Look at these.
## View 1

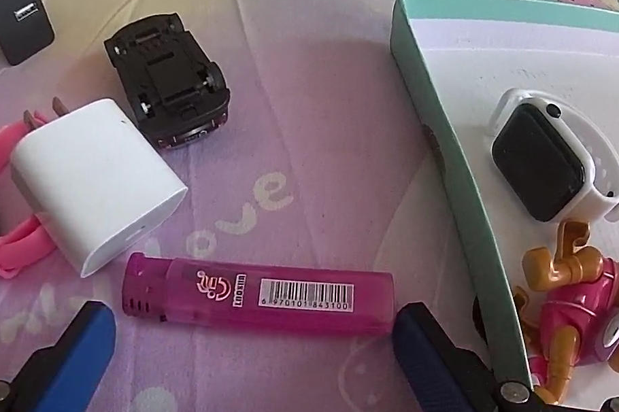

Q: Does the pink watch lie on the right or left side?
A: Left.
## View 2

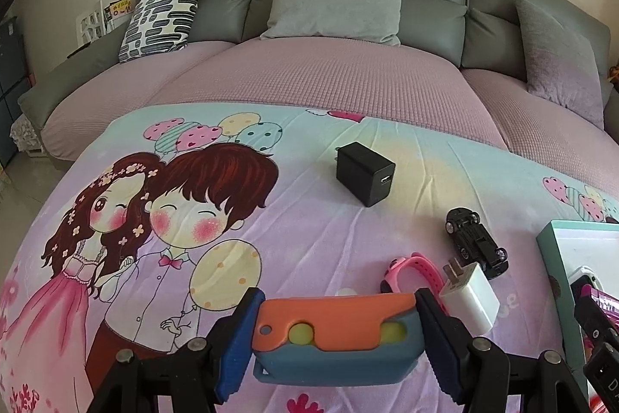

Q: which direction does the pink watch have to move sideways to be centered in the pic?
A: Left.
